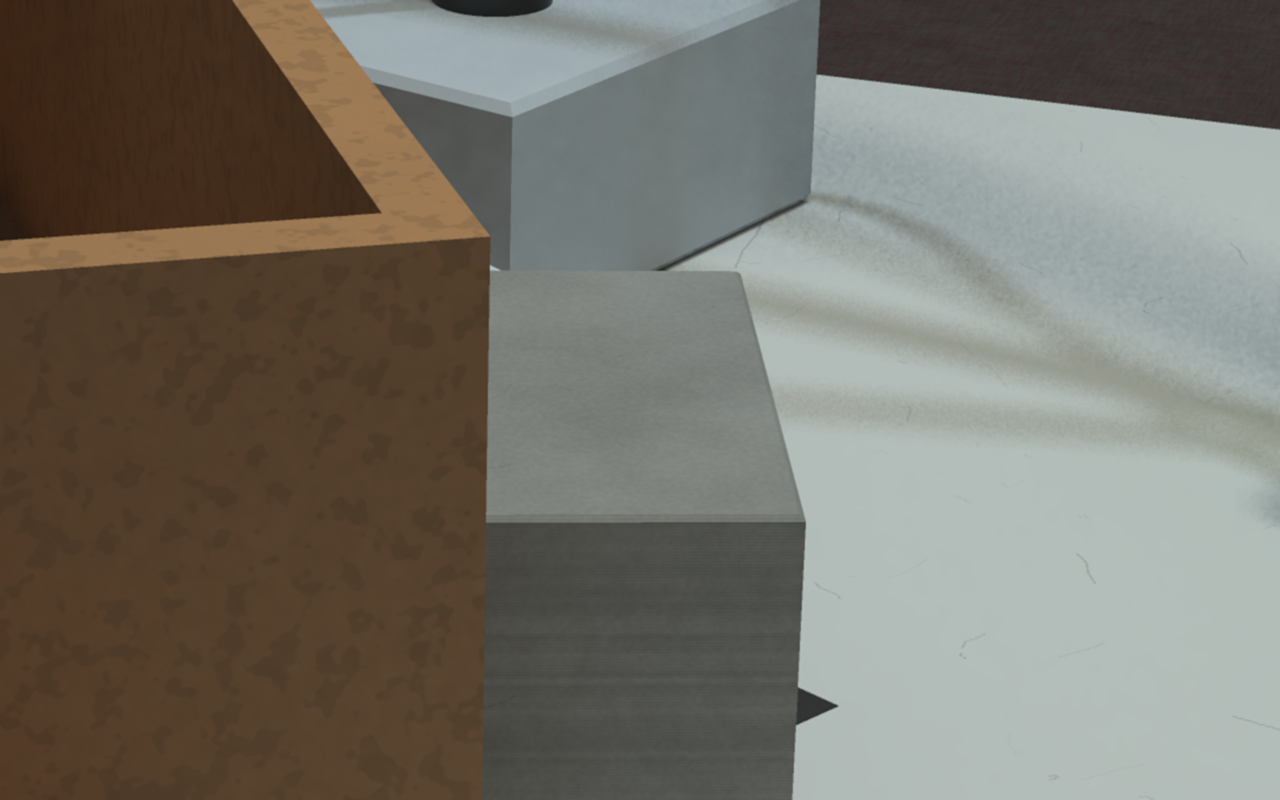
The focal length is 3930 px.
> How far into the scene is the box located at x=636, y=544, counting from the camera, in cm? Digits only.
53.9
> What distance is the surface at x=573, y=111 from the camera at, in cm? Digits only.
76.8
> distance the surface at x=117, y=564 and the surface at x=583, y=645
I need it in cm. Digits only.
8.7
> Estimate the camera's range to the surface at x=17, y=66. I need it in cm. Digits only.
79.3
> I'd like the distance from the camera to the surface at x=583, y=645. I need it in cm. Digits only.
54.4
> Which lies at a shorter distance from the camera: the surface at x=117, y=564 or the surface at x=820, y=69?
surface at x=117, y=564
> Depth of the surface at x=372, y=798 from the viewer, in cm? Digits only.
50.1
